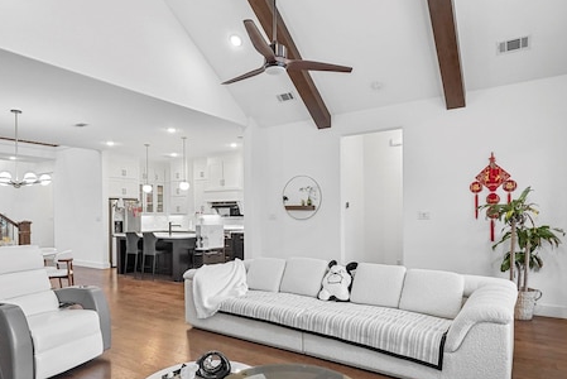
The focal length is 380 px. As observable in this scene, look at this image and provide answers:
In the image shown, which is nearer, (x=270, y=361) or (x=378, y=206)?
(x=270, y=361)

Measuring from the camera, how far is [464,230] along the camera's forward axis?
5060 millimetres

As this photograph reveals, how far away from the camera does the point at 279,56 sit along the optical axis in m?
3.09

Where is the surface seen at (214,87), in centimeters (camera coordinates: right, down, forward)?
(-109, -157, 603)

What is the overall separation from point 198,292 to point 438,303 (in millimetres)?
2284

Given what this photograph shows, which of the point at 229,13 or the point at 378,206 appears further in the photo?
the point at 378,206

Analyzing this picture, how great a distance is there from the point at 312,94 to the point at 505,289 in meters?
3.69

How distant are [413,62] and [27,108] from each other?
207 inches

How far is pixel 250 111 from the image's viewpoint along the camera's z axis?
6.68 metres

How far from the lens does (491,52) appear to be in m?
4.61

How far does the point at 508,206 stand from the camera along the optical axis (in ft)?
14.5

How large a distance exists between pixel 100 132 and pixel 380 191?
527cm

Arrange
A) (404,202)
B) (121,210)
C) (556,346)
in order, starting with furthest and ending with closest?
(121,210) → (404,202) → (556,346)

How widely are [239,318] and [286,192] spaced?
129 inches

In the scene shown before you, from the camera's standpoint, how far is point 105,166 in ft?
28.7

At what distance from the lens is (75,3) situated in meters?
4.11

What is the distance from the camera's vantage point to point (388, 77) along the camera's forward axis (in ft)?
17.4

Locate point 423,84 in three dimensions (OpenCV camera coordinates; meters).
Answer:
(1.88, -1.40, 5.24)

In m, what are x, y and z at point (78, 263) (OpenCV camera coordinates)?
(-5.02, 1.82, 9.09)

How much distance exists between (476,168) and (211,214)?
685cm

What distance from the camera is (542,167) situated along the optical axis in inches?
184

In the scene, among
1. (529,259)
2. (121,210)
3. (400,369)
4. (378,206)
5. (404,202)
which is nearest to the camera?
(400,369)
